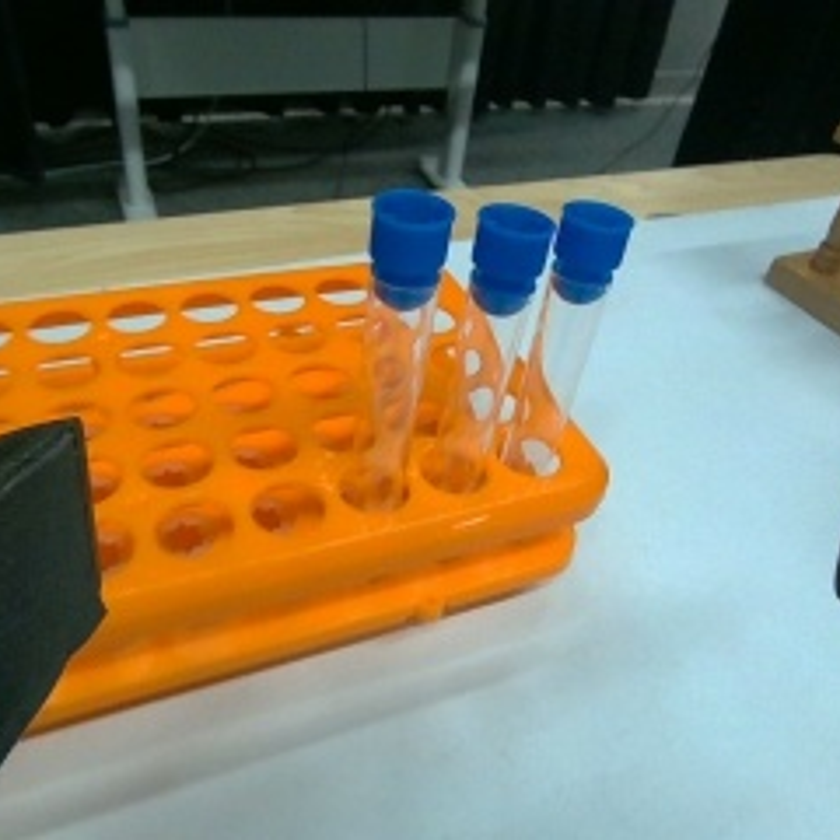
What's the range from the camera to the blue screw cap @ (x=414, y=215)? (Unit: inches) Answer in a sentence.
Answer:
Along the camera's viewing axis, the blue screw cap @ (x=414, y=215) is 5.7 in out.
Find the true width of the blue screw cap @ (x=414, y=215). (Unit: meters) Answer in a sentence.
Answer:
To fit around the blue screw cap @ (x=414, y=215), the fingers should spread 0.015 m.
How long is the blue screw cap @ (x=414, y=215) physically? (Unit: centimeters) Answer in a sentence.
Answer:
The estimate for the length of the blue screw cap @ (x=414, y=215) is 2.3 cm.
